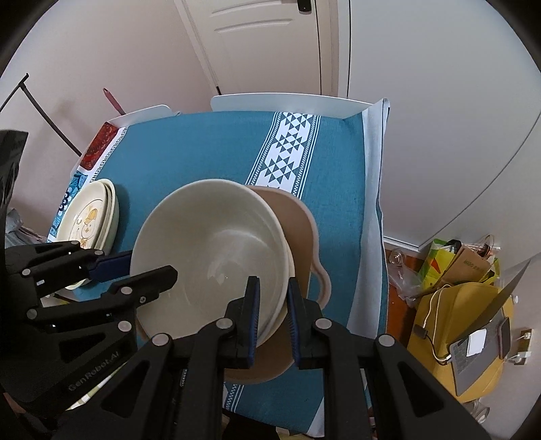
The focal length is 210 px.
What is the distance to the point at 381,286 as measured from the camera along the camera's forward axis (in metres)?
0.132

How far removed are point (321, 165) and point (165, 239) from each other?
179 mm

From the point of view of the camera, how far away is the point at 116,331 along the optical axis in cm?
6.6

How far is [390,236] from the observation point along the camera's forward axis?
31.23 inches

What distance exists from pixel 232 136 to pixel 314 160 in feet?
0.406

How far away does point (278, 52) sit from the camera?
82.4 cm

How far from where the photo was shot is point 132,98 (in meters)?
0.695

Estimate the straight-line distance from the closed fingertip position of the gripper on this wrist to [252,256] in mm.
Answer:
31

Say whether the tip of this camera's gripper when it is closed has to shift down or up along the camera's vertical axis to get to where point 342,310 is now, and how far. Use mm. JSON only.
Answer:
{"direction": "down", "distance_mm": 36}

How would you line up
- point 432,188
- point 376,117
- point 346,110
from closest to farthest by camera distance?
1. point 376,117
2. point 346,110
3. point 432,188

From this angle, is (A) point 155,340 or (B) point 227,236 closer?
(A) point 155,340

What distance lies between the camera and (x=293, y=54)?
2.650 ft

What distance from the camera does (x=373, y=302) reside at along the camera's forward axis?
5.42 inches

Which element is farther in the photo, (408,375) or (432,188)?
(432,188)

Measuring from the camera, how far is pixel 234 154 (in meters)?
0.257

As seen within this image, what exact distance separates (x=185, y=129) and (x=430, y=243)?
88.2 centimetres

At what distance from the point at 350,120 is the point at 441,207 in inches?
19.64

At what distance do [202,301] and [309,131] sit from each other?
9.24 inches

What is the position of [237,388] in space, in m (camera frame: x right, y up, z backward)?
(-0.032, -0.147, -0.150)

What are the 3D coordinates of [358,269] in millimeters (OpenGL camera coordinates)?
(81, -38, -178)

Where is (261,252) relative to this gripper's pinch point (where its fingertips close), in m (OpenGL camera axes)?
(-0.008, 0.019, -0.020)

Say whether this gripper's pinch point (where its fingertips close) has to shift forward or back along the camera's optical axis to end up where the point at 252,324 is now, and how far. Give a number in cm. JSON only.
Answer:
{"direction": "back", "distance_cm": 5.1}

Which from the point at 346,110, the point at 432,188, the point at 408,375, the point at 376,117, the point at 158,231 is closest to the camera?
the point at 408,375

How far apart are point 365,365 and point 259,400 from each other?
14.0 centimetres

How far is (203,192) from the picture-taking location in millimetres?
133

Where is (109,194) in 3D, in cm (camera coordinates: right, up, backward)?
(-24.5, 5.2, -24.1)

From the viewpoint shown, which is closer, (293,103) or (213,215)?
(213,215)
